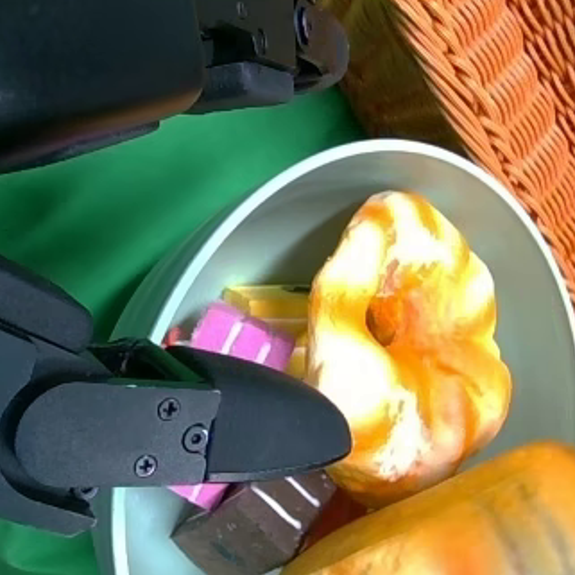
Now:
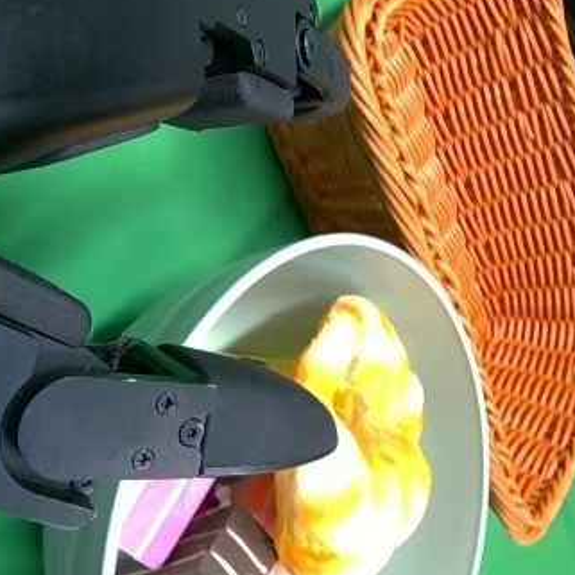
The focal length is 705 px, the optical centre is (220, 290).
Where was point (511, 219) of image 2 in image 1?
out of view
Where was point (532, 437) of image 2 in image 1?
out of view
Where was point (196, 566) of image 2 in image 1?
[236, 504]
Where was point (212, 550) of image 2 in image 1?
[257, 490]
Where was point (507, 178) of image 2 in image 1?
out of view
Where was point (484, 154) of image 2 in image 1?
out of view
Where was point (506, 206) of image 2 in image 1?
out of view
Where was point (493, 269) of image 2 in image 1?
out of view
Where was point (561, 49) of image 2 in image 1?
out of view
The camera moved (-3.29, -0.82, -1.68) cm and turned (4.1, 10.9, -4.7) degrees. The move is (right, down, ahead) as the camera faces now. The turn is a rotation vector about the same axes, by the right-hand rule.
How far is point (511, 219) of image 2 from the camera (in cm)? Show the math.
Match in image 1: out of view, so can't triangulate
Depth ≈ 43.5 cm
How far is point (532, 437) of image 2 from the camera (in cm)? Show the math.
Match in image 1: out of view, so can't triangulate
Depth ≈ 40.8 cm
